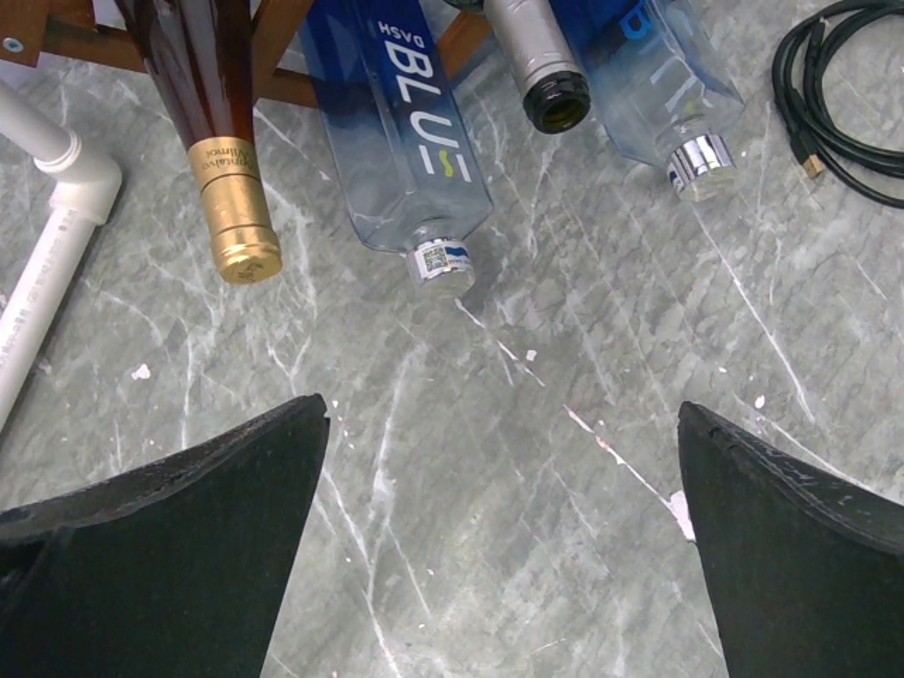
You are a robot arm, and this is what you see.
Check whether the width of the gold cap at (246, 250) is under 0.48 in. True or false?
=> False
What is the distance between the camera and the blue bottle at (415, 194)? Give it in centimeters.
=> 30.8 cm
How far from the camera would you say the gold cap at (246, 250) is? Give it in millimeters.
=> 268 mm
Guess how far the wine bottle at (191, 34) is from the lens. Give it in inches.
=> 11.3 in
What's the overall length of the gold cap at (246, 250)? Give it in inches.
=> 2.6 in
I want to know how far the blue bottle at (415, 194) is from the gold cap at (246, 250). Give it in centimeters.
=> 8.6 cm
